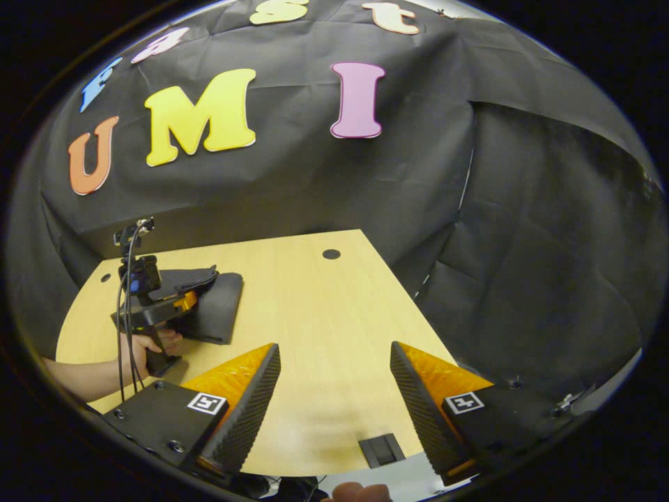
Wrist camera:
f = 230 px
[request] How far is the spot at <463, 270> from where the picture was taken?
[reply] 83.9 cm
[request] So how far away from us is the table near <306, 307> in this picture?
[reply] 47.5 cm
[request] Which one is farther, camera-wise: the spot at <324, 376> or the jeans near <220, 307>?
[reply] The jeans near <220, 307>
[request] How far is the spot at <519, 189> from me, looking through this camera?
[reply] 53.2 cm
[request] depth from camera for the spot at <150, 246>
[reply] 62.3 cm
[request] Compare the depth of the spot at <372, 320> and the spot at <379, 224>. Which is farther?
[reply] The spot at <379, 224>
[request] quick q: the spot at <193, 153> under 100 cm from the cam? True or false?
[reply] True
